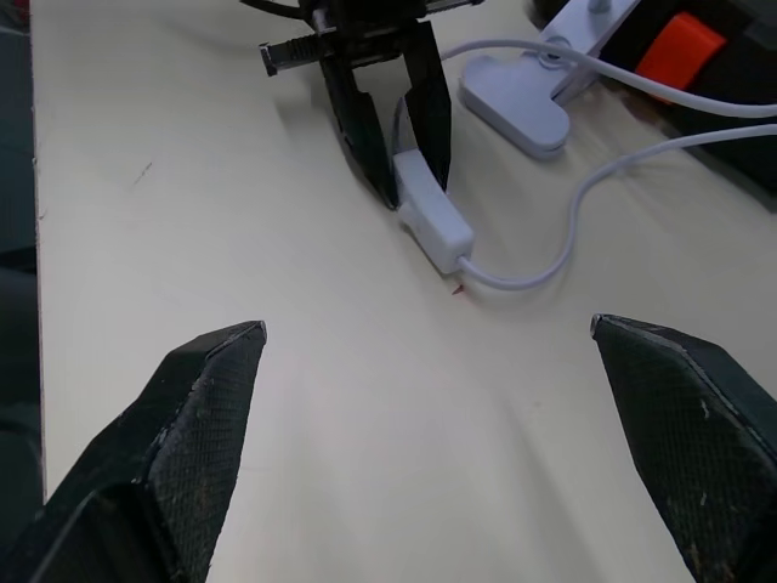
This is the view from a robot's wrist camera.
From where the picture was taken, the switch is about 20 cm away.
